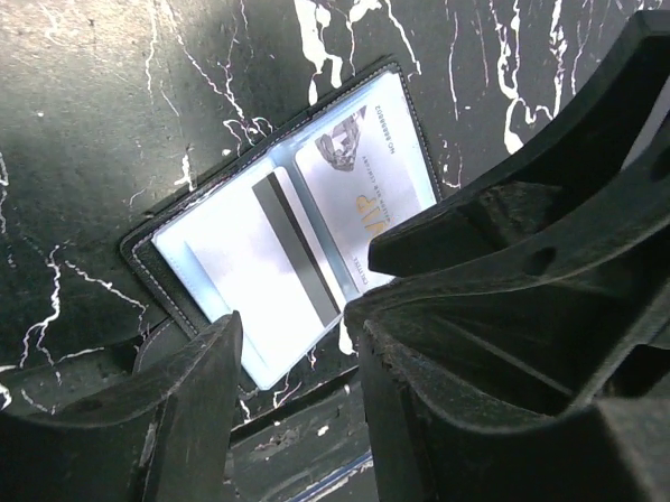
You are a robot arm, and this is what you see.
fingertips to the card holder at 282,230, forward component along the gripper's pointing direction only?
0.060 metres

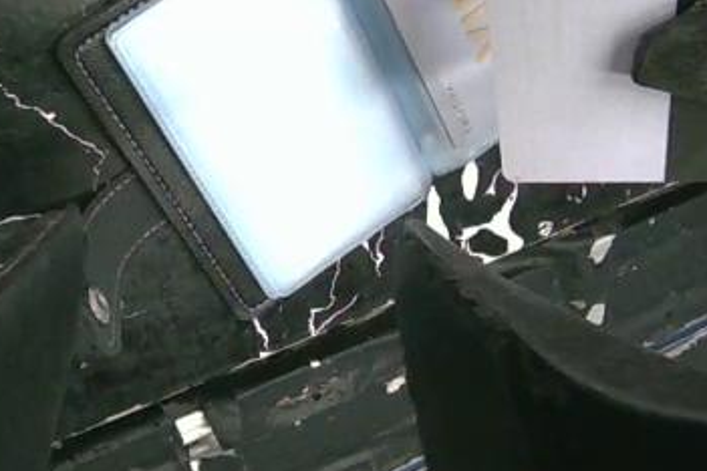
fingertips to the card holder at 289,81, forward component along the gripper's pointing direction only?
0.067 metres

